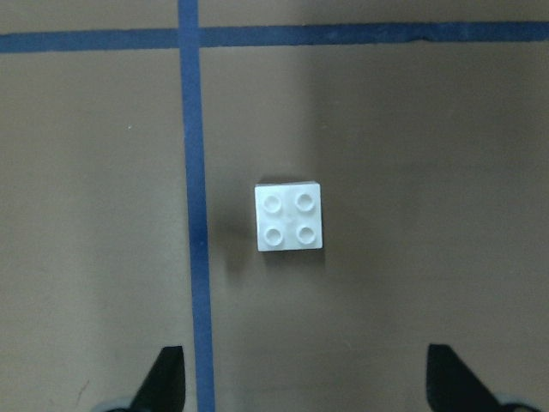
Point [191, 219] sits 20 centimeters from the camera.
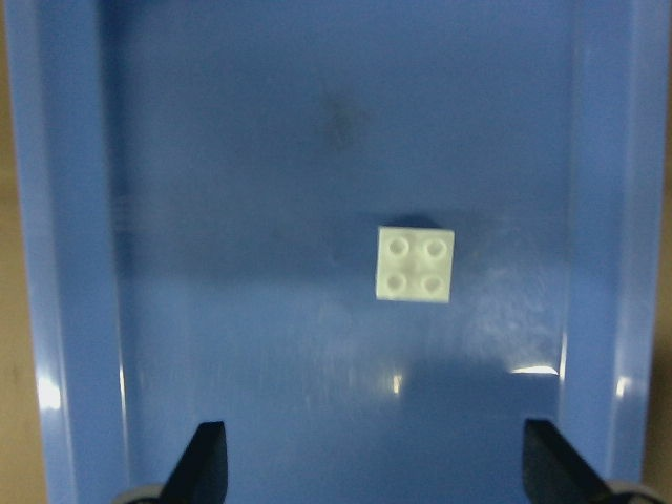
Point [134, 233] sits 25 centimeters from the camera.
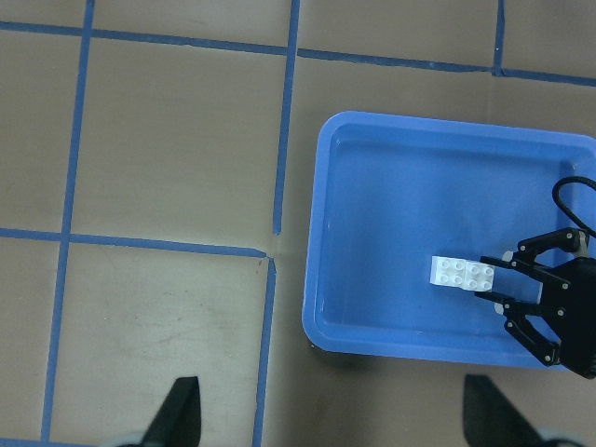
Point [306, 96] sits 51 centimeters from the camera.
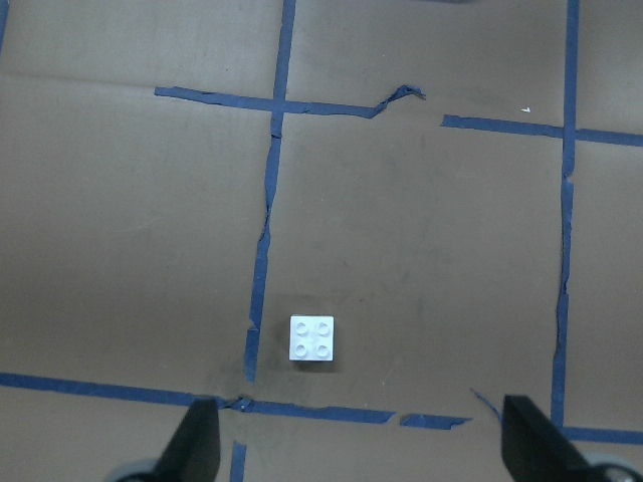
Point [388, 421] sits 35 centimeters from the camera.
